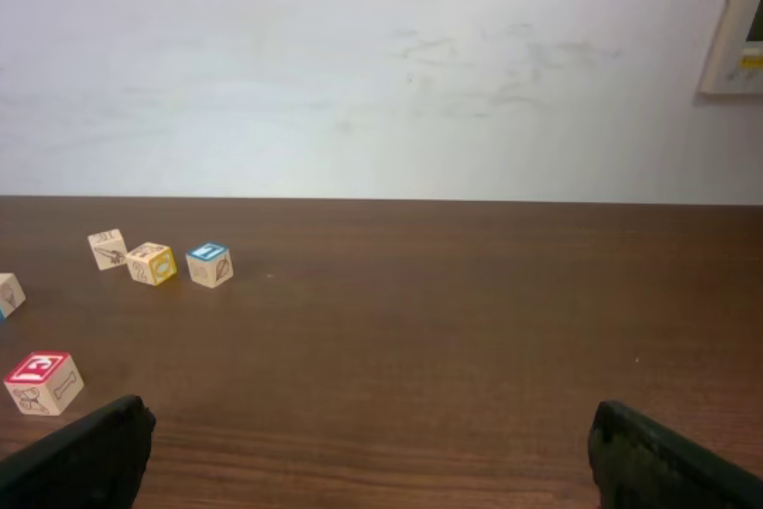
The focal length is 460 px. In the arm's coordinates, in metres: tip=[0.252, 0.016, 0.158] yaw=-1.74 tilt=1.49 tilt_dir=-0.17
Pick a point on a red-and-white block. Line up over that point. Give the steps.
Red-and-white block: pixel (43, 382)
Spot straight below the gripper: below the image
Error right in the image ~ -0.218 m
Error up in the image ~ 0.153 m
Image right, in the arm's axes = (cos(yaw), sin(yaw)) = (cos(-1.74), sin(-1.74)) = (-0.168, -0.986)
Image up, in the arm's axes = (-sin(yaw), cos(yaw)) = (0.986, -0.168)
Move = error right * image right + error up * image up = -0.218 * (-0.168, -0.986) + 0.153 * (0.986, -0.168) = (0.187, 0.189) m
New position = tip + move = (0.252, 0.016) + (0.187, 0.189) = (0.439, 0.205) m
Distance to move = sqrt(0.187**2 + 0.189**2) = 0.266 m
Already lined up (within 0.02 m)? 0.266 >= 0.02, so no
